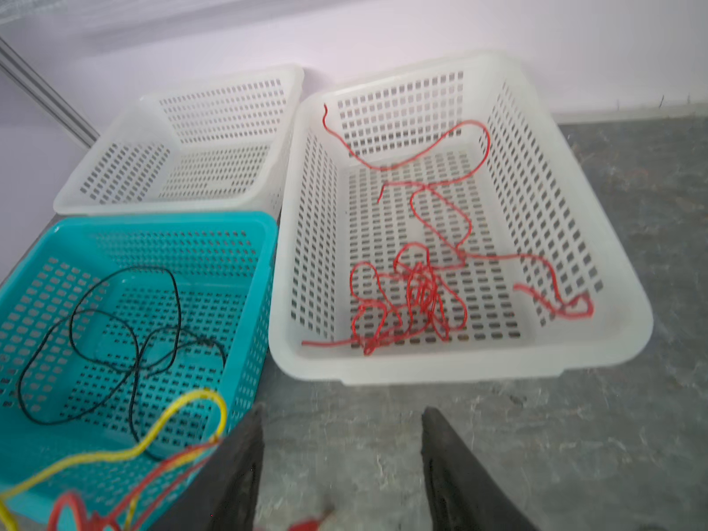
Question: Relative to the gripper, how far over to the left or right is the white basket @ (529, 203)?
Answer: Right by 19.1 cm

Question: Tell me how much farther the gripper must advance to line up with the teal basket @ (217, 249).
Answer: 26.5 cm

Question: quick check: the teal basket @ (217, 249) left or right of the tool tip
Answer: Left

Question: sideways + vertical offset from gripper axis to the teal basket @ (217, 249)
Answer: Left by 14.7 cm, then down by 6.9 cm

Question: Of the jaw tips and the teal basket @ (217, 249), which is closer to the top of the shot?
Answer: The teal basket @ (217, 249)

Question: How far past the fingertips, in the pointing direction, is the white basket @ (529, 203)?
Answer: 22.3 cm

